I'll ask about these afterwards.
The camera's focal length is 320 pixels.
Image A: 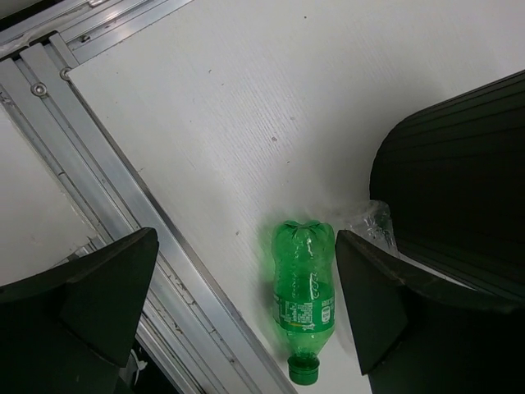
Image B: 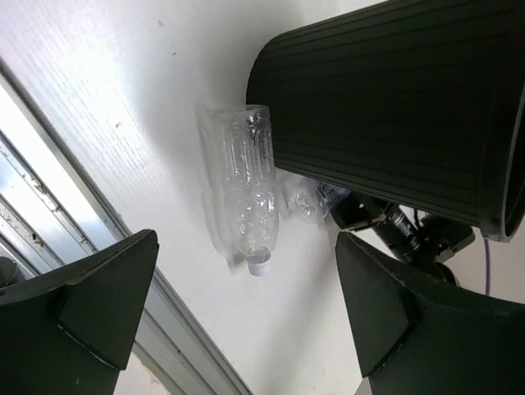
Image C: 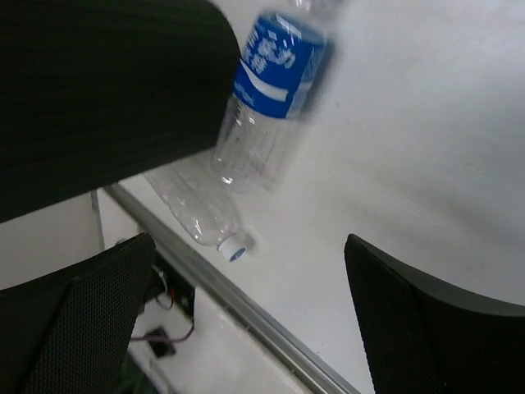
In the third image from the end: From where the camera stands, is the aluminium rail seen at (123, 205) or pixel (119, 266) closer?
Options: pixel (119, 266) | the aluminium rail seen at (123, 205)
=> pixel (119, 266)
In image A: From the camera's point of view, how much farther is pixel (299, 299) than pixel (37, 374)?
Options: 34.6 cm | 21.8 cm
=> 21.8 cm
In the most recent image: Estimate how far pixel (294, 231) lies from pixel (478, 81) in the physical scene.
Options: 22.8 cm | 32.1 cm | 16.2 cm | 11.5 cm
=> 22.8 cm
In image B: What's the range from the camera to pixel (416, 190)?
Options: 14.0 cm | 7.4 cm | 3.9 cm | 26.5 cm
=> 26.5 cm
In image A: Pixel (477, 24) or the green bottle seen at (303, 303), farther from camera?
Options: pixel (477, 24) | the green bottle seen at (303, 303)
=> pixel (477, 24)
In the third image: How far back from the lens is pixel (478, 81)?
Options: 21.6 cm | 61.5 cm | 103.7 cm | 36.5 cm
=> 21.6 cm
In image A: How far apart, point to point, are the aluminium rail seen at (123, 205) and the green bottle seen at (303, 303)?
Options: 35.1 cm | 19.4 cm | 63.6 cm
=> 19.4 cm
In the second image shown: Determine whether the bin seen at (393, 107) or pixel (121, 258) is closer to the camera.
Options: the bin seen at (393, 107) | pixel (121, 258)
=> pixel (121, 258)
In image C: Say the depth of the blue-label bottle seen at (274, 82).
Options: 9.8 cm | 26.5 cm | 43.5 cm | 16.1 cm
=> 26.5 cm
